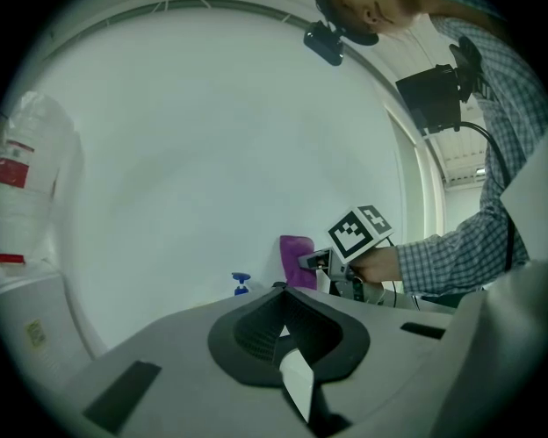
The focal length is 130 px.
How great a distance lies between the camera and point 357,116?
52.2 cm

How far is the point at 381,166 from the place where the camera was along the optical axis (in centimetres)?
56.2

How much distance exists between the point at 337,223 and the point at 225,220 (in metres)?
0.238

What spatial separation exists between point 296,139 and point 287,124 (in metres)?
0.058

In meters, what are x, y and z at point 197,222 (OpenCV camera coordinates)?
(-0.175, 0.008, 0.279)

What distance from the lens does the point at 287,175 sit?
358 mm

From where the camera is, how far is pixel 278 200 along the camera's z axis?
0.346 meters

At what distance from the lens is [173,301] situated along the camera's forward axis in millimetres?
248

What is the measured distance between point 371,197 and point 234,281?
610mm

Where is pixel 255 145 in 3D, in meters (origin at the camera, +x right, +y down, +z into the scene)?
(-0.049, -0.200, 0.331)

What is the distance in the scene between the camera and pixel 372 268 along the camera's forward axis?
0.565 ft

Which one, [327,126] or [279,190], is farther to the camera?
[327,126]

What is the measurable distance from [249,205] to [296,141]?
0.250 metres

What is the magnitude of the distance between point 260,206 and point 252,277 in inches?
7.12

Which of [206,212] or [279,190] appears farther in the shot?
[279,190]

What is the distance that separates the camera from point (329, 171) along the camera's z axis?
41.3 centimetres

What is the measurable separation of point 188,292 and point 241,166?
337mm

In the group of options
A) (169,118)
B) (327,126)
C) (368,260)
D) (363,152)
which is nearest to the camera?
(368,260)

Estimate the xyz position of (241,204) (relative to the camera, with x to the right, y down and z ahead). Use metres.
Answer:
(-0.079, -0.034, 0.314)

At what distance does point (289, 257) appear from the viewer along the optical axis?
1.019ft

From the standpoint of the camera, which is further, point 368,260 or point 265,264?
point 265,264

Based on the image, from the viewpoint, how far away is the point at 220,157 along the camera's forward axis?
300mm

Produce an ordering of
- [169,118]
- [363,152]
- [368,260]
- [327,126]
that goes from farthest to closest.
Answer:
1. [363,152]
2. [327,126]
3. [169,118]
4. [368,260]
